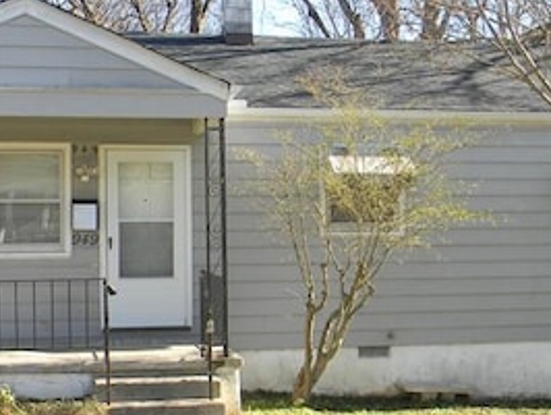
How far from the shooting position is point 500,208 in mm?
10827

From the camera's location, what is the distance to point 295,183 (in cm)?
965

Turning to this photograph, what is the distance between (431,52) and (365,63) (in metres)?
1.00

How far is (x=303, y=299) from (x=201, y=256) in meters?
1.26

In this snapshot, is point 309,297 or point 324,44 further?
point 324,44

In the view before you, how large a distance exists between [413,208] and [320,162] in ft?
3.49

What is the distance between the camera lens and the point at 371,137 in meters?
9.94

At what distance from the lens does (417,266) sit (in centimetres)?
1076

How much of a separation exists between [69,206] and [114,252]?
686 mm

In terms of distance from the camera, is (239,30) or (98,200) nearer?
(98,200)

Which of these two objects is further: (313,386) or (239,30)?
(239,30)

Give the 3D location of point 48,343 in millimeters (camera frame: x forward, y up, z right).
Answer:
(9637, -1404, -2338)

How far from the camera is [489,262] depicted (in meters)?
10.9

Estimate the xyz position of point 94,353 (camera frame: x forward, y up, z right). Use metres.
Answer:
(8.92, -1.40, -1.73)

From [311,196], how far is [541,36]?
329 cm

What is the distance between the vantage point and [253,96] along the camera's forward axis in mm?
10612

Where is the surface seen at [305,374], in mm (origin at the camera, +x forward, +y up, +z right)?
(9623, -1733, 313)

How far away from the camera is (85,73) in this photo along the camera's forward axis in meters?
9.24

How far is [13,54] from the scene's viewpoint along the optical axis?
916 centimetres

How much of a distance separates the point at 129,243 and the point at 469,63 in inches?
200

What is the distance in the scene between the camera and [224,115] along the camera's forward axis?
8.97 metres
